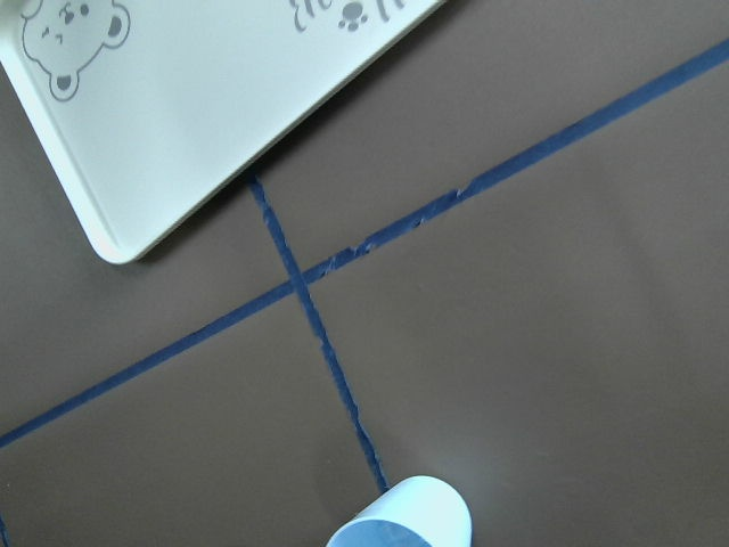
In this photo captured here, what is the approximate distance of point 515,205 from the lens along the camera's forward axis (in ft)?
1.05

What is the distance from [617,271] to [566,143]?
8.0 centimetres

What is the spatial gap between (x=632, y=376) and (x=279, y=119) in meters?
0.28

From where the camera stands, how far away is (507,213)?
321 millimetres

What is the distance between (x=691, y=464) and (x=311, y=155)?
298 millimetres

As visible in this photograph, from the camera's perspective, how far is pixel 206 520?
41.3cm

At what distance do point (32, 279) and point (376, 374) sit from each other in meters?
0.34

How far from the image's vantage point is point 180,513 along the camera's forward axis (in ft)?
1.39

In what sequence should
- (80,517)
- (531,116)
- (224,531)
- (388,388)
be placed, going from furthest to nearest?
(80,517), (224,531), (388,388), (531,116)

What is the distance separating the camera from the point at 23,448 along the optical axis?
0.49 metres

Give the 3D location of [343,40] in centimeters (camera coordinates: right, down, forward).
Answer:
(-1.5, -15.6, 35.4)

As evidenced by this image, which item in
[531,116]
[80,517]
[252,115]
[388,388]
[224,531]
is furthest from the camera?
[80,517]

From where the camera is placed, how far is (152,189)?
0.42m

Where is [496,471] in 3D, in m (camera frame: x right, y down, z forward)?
(0.081, 0.125, 0.329)

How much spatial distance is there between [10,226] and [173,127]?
0.21 meters

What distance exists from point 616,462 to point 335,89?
0.29 meters

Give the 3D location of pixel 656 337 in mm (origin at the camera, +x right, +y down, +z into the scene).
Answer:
(162, 37, 294)

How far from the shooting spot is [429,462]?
0.34m

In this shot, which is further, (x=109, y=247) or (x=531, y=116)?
(x=109, y=247)

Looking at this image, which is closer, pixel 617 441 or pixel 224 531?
pixel 617 441

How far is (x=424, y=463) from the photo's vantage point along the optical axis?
346mm

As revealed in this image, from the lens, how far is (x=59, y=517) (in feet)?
1.55

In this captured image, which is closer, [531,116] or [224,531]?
[531,116]
